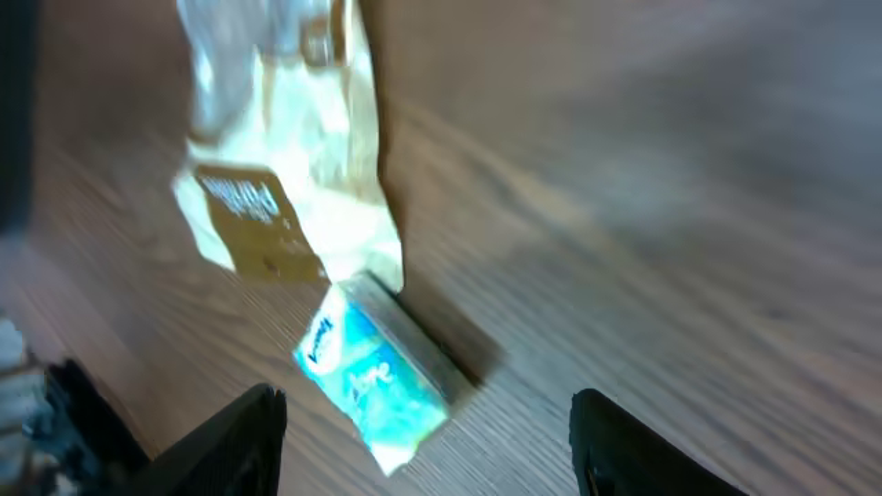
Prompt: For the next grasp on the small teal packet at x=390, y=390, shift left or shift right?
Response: The small teal packet at x=390, y=390? left.

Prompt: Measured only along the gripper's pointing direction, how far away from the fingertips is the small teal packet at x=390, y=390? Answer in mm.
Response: 65 mm from the fingertips.

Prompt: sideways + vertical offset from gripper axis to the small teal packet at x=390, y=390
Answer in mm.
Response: The gripper should go 19 mm left and 54 mm down.

